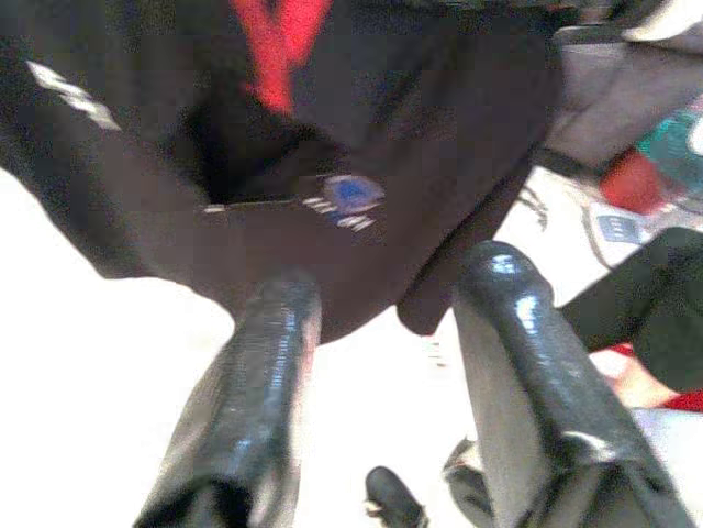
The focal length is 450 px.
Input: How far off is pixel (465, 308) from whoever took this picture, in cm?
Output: 9.3 centimeters, roughly.
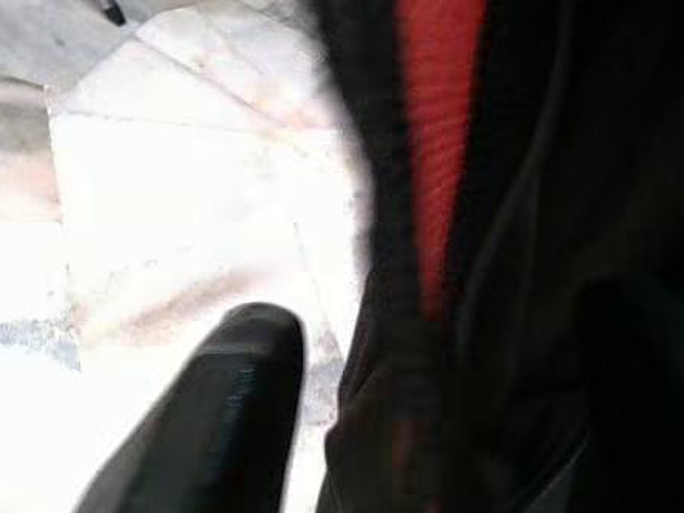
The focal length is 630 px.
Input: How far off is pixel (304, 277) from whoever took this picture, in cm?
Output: 91.4 centimeters, roughly.
